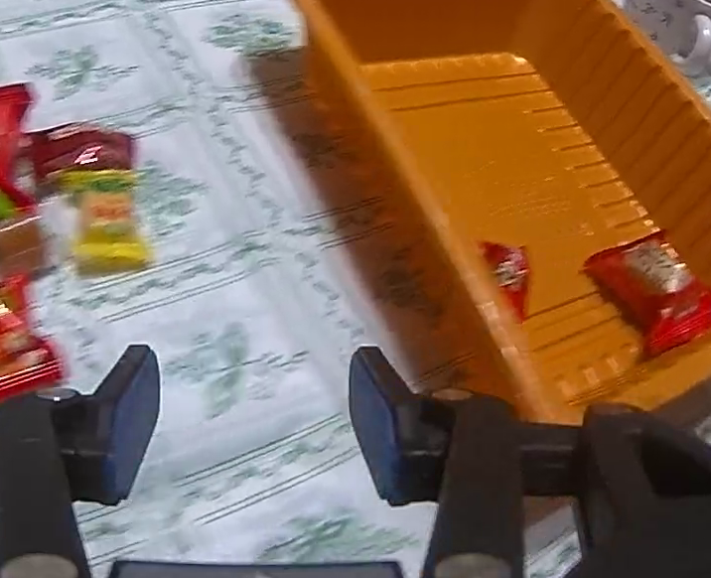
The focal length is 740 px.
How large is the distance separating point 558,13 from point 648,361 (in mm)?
226

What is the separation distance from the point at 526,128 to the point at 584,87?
50 millimetres

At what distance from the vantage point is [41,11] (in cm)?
35.8

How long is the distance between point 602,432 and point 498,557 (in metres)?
0.031

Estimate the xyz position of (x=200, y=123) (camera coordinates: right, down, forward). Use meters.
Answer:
(-0.074, -0.079, 0.345)

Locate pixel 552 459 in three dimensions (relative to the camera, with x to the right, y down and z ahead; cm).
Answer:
(2.7, 2.4, 9.8)

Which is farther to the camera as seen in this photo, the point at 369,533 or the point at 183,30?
the point at 183,30

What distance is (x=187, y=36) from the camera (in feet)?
1.240

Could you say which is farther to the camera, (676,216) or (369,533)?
(676,216)

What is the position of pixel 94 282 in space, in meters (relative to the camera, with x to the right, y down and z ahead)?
(-0.103, -0.001, 0.284)

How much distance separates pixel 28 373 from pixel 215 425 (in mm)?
71

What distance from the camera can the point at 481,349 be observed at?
28.0 centimetres

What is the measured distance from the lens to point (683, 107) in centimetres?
37.5

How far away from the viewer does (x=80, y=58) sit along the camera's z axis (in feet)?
1.142

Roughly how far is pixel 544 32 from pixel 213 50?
0.211 metres

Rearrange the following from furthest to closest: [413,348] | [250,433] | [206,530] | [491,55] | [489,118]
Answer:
[491,55] > [489,118] > [413,348] > [250,433] > [206,530]

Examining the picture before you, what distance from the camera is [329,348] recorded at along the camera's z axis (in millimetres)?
299

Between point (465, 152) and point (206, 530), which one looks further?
point (465, 152)

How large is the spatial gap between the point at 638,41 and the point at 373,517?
302 mm

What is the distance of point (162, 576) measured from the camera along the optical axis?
0.207 feet

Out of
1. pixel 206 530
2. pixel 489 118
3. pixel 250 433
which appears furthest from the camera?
pixel 489 118

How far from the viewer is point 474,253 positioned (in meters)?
0.263

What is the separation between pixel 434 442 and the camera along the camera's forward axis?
10.2 cm
